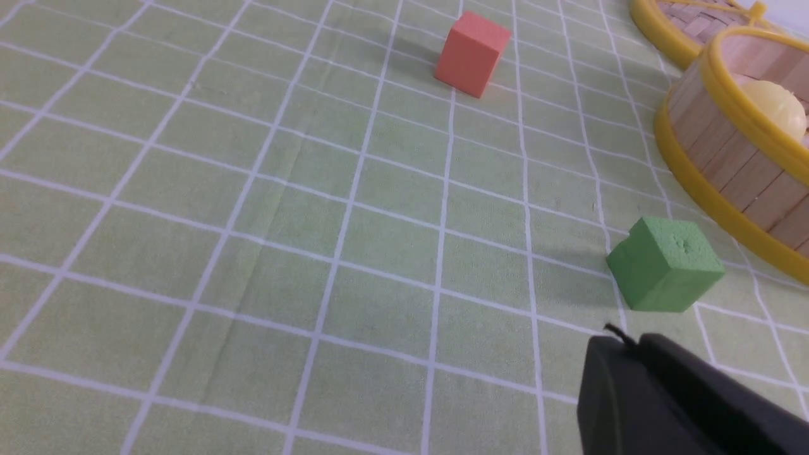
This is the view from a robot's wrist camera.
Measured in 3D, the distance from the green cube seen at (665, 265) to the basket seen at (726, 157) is 13 centimetres.
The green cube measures 5 centimetres across.
